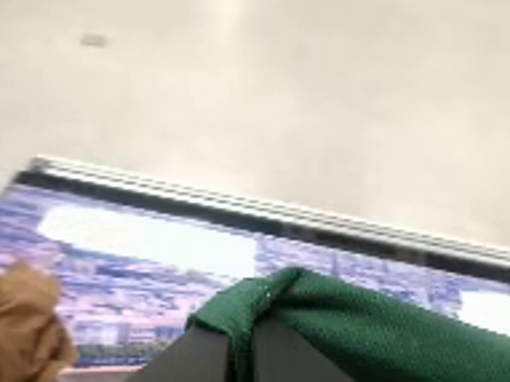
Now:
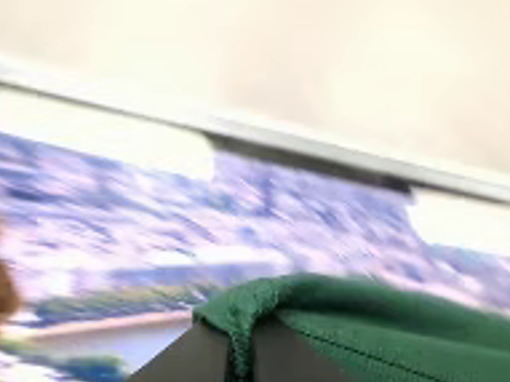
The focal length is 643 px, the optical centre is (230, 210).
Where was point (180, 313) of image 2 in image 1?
hidden
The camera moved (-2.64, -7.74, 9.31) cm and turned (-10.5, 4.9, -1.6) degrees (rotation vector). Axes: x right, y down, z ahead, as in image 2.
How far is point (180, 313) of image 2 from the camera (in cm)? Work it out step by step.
Same point in image 1: hidden, so can't triangulate
Depth by eye ≈ 87.3 cm
